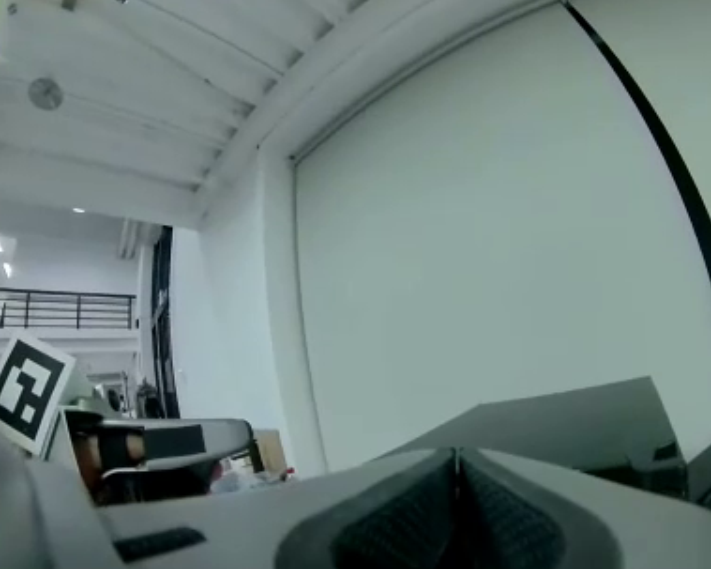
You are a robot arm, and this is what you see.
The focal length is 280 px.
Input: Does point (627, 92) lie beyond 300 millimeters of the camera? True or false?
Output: True.
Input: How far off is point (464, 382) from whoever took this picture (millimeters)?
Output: 917 millimeters.
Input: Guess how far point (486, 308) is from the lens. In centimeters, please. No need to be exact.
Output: 89 centimeters.
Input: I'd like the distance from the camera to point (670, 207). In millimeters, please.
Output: 484 millimeters.
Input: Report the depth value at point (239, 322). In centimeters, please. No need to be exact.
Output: 180 centimeters.
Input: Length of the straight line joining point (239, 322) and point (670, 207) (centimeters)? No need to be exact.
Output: 213 centimeters.
